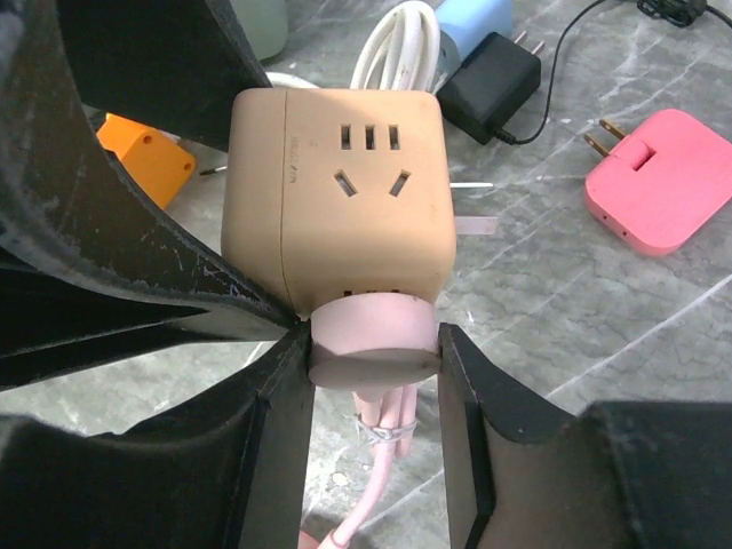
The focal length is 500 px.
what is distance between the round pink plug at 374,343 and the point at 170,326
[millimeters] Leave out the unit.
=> 52
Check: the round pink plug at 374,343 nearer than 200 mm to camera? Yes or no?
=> yes
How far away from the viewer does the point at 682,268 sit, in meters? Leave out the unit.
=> 0.234
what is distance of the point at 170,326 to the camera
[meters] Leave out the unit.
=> 0.129
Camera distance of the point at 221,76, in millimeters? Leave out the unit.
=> 137
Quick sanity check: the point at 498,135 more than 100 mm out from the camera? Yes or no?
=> yes
